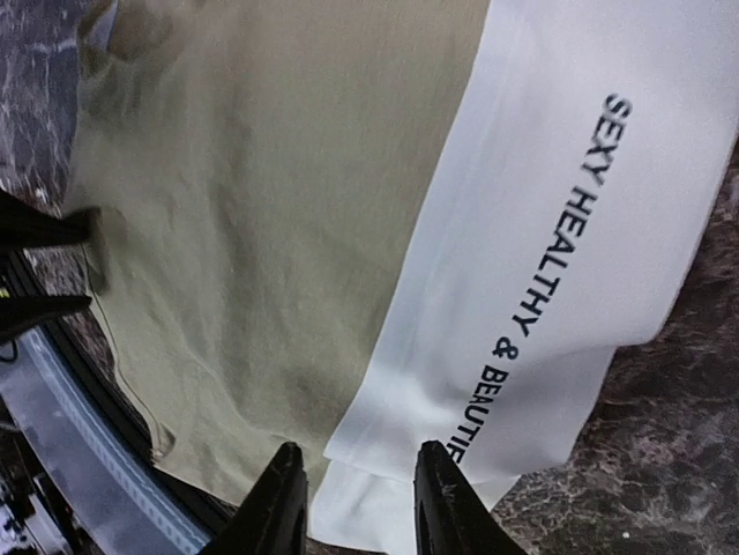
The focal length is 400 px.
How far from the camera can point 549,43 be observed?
8.2 cm

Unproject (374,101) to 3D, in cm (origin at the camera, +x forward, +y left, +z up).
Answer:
(10.7, -0.5, 5.1)

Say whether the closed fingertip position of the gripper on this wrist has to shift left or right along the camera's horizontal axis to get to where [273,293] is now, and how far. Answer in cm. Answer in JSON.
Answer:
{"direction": "left", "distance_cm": 3.1}

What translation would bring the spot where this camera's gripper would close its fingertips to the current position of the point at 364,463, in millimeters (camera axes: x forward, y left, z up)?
(46, -2, -18)

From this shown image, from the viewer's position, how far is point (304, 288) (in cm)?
13.3

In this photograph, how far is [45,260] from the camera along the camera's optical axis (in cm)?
25.1

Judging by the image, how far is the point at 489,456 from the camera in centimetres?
11.4

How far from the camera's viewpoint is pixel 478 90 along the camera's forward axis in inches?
3.69

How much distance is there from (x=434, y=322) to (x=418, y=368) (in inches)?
0.64

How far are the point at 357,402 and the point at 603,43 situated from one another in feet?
0.44

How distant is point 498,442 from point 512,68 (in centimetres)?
10.9

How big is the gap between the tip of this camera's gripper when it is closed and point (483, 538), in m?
0.04

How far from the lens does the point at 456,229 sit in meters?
0.10

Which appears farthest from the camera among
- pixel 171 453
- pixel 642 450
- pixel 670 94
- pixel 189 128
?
pixel 171 453

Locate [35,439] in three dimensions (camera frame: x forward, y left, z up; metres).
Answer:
(0.469, 0.542, -0.272)

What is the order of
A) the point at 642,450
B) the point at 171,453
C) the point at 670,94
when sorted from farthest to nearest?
the point at 171,453 > the point at 642,450 > the point at 670,94

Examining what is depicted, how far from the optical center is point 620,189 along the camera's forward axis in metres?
0.08

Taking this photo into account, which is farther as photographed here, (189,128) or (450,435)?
(189,128)

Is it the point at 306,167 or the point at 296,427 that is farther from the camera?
the point at 296,427

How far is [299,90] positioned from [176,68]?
69 millimetres

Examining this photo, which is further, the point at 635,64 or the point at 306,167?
the point at 306,167

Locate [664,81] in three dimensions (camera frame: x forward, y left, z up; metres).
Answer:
(0.070, -0.077, 0.049)

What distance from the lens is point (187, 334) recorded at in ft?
0.55

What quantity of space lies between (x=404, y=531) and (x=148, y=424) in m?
0.17

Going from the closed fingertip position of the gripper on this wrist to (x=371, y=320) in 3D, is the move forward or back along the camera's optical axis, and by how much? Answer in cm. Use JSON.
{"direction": "forward", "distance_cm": 3.0}

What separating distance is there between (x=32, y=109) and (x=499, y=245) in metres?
0.35

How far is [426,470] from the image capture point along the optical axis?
0.280 feet
